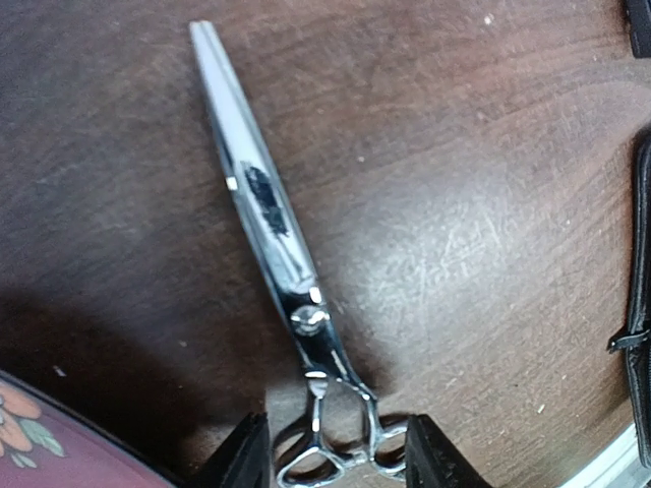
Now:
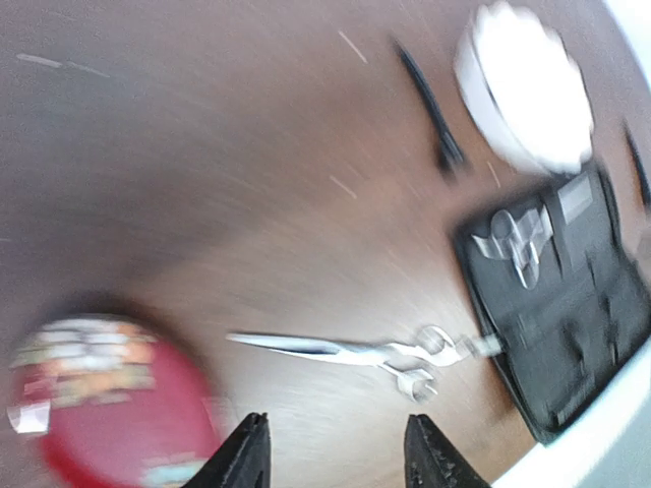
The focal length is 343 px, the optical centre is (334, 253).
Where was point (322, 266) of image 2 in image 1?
[421, 194]
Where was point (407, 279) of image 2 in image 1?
[568, 226]
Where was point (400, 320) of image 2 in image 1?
[542, 306]
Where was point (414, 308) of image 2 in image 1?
[566, 282]
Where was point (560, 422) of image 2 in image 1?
out of view
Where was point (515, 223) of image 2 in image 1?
out of view
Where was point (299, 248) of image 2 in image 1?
[364, 143]
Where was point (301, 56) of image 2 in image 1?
out of view
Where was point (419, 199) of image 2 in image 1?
[598, 70]
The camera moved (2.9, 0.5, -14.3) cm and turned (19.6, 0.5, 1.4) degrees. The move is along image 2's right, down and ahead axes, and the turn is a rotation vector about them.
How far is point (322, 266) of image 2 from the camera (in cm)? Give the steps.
In image 1: (421, 194)
Lens distortion: small
Without the rotation = (421, 194) rotated by (-19.6, -0.5, -1.4) degrees = (418, 310)
Shift in x = 418 - 322 = 96 px
Pixels from centre = 418 - 334 = 84 px
Depth = (focal length * move right - pixels from centre * move ahead) / shift = (343 * 2.9 - 84 * (-14.3)) / 96 = (994.7 - (-1201.2)) / 96 = 2195.9 / 96 = 22.9 cm
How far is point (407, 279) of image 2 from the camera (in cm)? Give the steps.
In image 1: (568, 226)
Lens distortion: too large to triangulate
Estimated depth: about 24.2 cm
